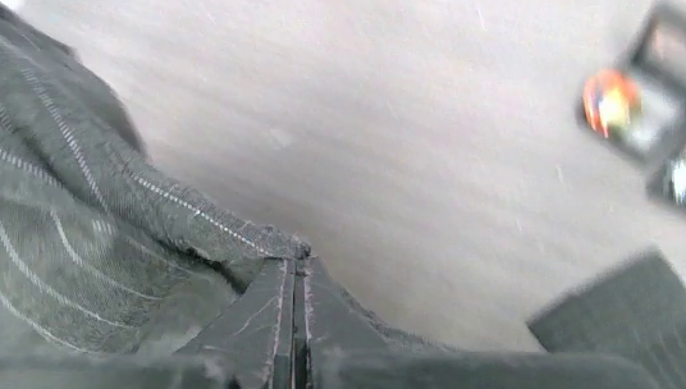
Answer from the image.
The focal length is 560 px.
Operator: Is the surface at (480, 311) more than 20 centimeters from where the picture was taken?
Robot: yes
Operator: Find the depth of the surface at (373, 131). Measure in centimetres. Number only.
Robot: 52.0
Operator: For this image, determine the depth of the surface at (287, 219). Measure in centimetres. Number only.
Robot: 51.0
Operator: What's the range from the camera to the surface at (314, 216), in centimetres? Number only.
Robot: 50.6
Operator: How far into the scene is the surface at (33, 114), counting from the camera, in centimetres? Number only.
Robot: 16.3
